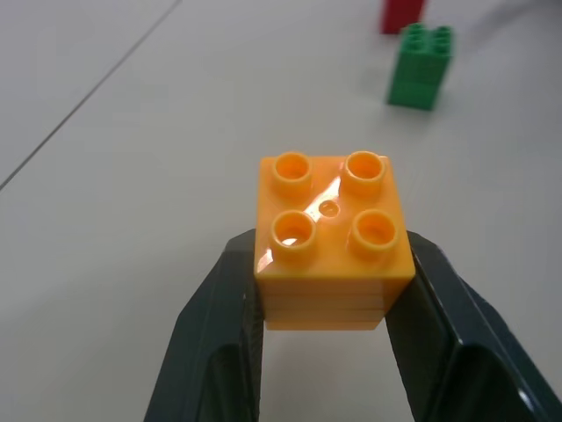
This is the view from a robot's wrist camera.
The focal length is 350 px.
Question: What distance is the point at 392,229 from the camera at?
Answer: It's about 6.9 centimetres away.

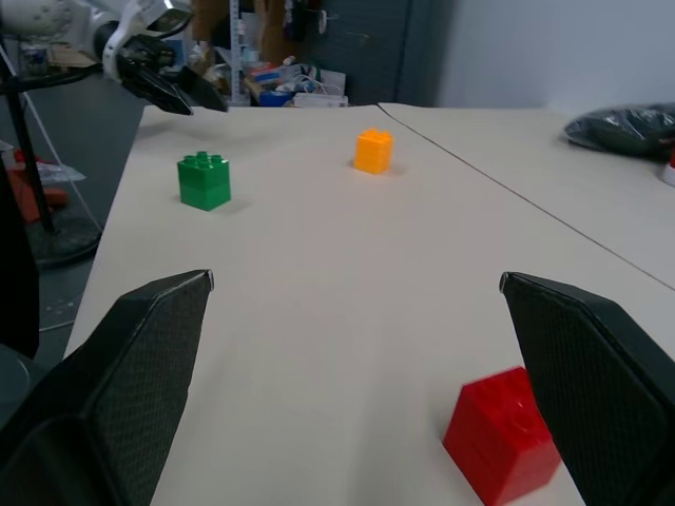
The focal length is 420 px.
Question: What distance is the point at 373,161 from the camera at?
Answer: It's about 44.6 centimetres away.

